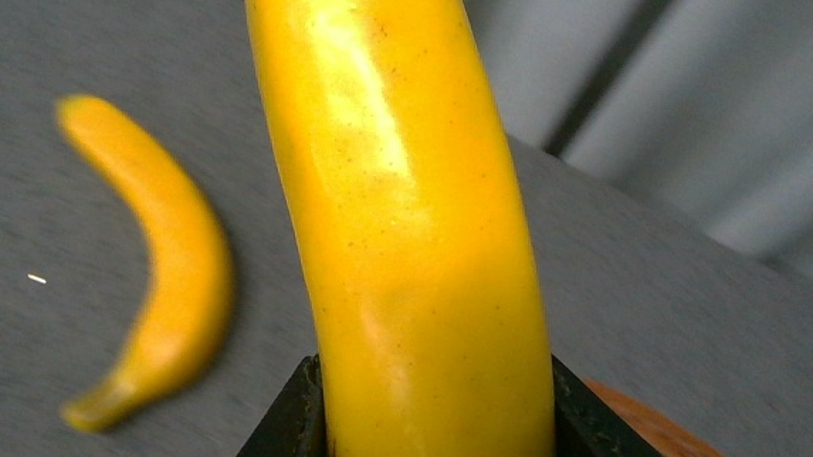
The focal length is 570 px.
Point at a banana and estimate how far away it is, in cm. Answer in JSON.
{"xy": [392, 152], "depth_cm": 7.6}
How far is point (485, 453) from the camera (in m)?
0.072
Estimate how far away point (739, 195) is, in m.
0.407
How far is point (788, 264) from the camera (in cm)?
41.1
